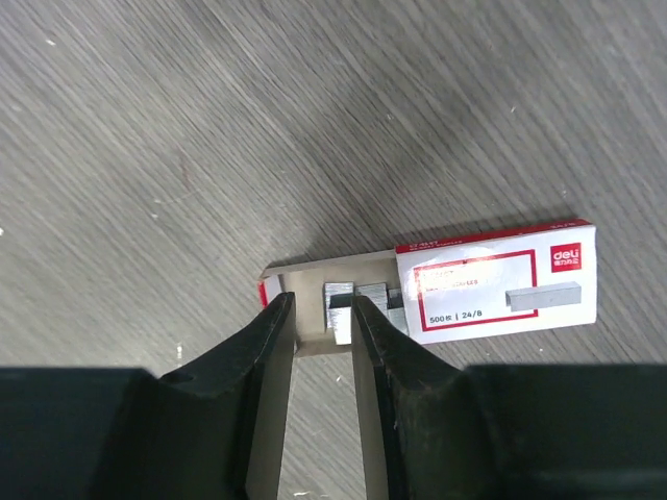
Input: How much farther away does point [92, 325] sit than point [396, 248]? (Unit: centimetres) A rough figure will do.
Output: 3
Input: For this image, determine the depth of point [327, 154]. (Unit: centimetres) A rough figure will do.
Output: 15
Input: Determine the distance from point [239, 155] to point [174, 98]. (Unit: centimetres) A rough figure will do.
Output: 3
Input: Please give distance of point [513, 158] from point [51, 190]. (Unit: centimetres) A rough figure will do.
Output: 18
